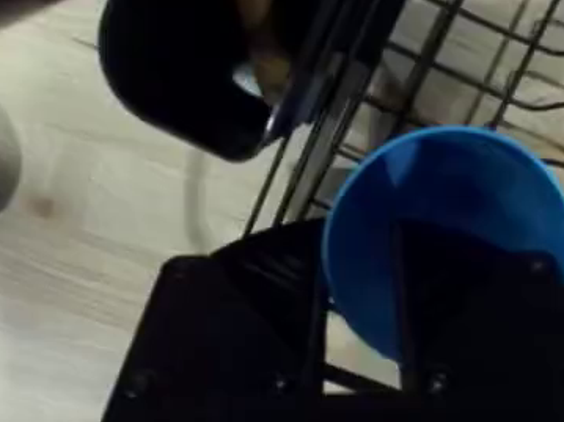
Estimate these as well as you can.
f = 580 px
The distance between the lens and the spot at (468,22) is 27 centimeters.
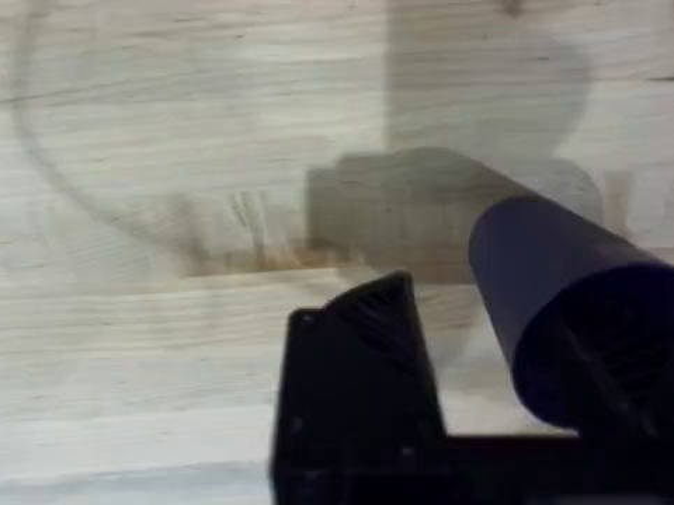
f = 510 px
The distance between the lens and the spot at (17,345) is 29 centimeters.
